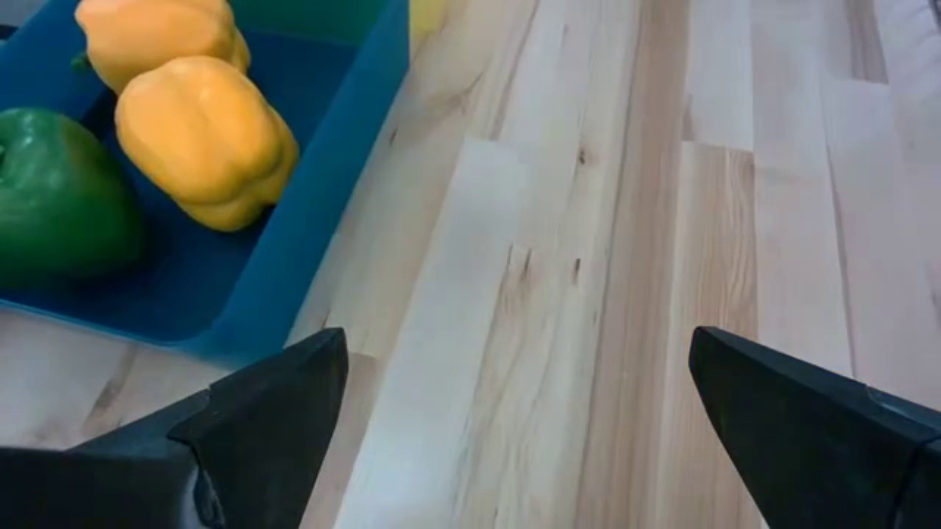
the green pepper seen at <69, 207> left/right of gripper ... Left
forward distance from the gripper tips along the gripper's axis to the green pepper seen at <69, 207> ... 4.0 in
